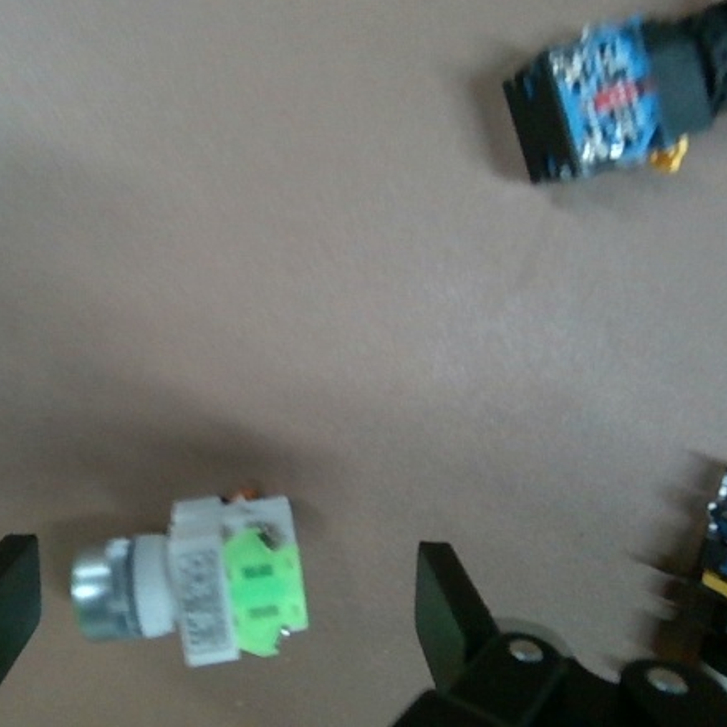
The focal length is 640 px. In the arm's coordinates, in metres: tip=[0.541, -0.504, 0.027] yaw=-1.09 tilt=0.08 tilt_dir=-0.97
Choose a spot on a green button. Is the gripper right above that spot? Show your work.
Green button: pixel (214, 595)
Going straight down, the gripper lands at: (229, 578)
Error right in the image ≈ -0.005 m
Error up in the image ≈ -0.004 m
Image right, in the arm's axes = (cos(yaw), sin(yaw)) = (cos(-1.09), sin(-1.09)) = (0.462, -0.887)
Image up, in the arm's axes = (-sin(yaw), cos(yaw)) = (0.887, 0.462)
Move = error right · image right + error up · image up = -0.005 · (0.462, -0.887) + (-0.004) · (0.887, 0.462) = (-0.006, 0.003) m
New position = tip + move = (0.541, -0.504) + (-0.006, 0.003) = (0.535, -0.501) m
Distance to move = √((-0.006)² + 0.003²) = 0.007 m
Lined up (within 0.02 m)? 0.007 < 0.02, so yes
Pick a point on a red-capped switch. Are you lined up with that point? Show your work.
Red-capped switch: pixel (636, 73)
Going straight down, the gripper lands at: (229, 578)
Error right in the image ≈ 0.103 m
Error up in the image ≈ 0.126 m
Image right, in the arm's axes = (cos(yaw), sin(yaw)) = (cos(-1.09), sin(-1.09)) = (0.462, -0.887)
Image up, in the arm's axes = (-sin(yaw), cos(yaw)) = (0.887, 0.462)
Move = error right · image right + error up · image up = 0.103 · (0.462, -0.887) + 0.126 · (0.887, 0.462) = (0.159, -0.033) m
New position = tip + move = (0.541, -0.504) + (0.159, -0.033) = (0.700, -0.537) m
Distance to move = √(0.159² + (-0.033)²) = 0.162 m
Lined up (within 0.02 m)? 0.162 ≥ 0.02, so no
